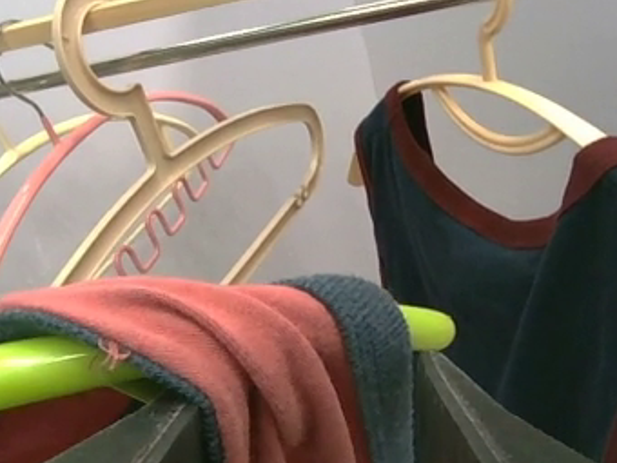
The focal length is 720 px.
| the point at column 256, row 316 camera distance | 5 in |
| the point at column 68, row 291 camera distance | 5 in |
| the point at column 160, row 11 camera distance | 15 in |
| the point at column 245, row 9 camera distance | 29 in |
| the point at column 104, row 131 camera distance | 28 in |
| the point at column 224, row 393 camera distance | 4 in |
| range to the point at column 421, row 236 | 18 in |
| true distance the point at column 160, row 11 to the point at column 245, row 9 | 14 in |
